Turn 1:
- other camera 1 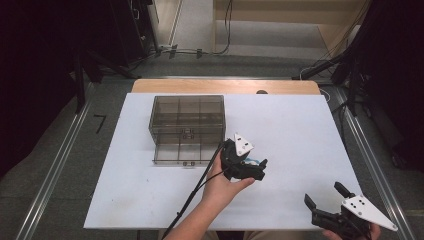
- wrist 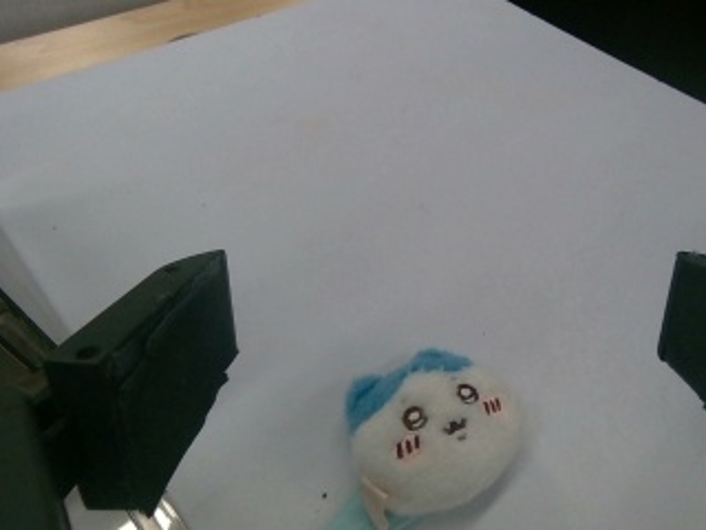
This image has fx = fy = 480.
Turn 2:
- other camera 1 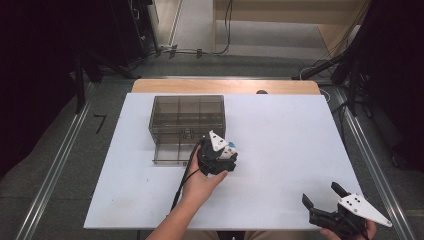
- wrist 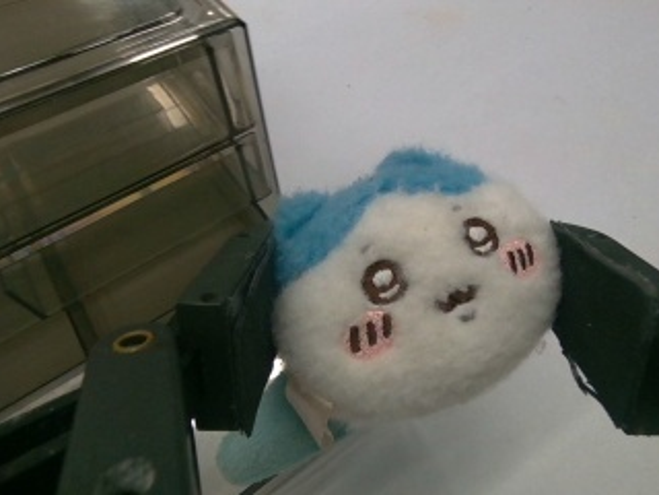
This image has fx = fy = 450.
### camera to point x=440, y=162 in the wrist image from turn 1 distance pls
28.4 centimetres.

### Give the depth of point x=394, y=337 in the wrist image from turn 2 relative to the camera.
7.8 centimetres.

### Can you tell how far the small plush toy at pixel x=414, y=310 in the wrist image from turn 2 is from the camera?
7.8 centimetres.

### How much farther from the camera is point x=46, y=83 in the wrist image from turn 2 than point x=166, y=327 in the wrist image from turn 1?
2.8 centimetres.

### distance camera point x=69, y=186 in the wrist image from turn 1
26.4 centimetres.

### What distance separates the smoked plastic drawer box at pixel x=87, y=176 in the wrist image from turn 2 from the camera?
11.8 centimetres.

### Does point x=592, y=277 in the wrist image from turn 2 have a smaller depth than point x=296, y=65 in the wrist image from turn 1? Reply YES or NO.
YES.

